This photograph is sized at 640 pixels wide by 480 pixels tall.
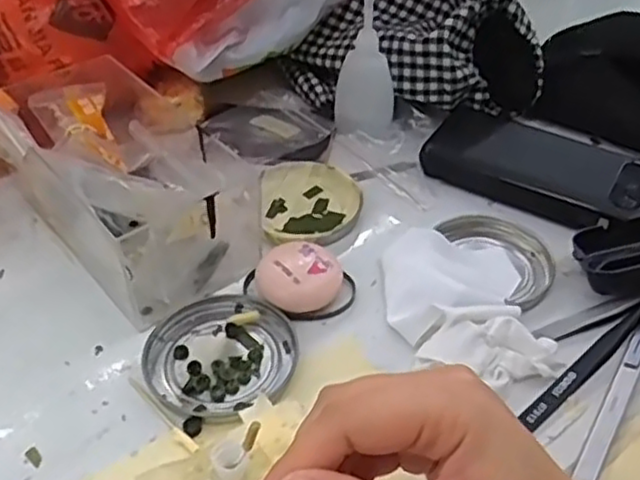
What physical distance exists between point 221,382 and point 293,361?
39 mm

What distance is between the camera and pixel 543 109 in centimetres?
54.7

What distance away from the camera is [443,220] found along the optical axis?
18.44 inches

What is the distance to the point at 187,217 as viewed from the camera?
14.73 inches

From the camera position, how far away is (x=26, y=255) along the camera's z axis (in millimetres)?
444

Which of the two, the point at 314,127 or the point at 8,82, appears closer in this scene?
the point at 8,82

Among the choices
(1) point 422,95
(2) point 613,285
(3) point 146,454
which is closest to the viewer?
(3) point 146,454

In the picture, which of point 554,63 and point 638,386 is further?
point 554,63

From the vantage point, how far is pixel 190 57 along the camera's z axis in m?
0.49

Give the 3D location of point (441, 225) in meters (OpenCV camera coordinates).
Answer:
(0.081, -0.010, 0.465)

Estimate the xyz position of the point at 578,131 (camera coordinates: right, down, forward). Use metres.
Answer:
(0.203, -0.085, 0.545)

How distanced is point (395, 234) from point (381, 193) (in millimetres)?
47

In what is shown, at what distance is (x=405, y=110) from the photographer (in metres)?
0.56

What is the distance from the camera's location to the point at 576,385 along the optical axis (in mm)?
364

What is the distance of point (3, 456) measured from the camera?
0.34 m

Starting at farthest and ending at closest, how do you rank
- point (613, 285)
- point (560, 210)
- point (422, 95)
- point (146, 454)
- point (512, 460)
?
point (422, 95), point (560, 210), point (613, 285), point (146, 454), point (512, 460)

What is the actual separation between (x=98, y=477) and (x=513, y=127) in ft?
1.20

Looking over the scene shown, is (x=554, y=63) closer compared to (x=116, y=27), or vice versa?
(x=116, y=27)

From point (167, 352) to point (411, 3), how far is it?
340 mm

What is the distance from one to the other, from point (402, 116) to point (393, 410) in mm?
362

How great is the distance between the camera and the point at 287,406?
0.32m

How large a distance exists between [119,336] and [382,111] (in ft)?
0.85

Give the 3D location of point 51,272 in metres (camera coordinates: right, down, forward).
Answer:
(-0.162, 0.020, 0.433)
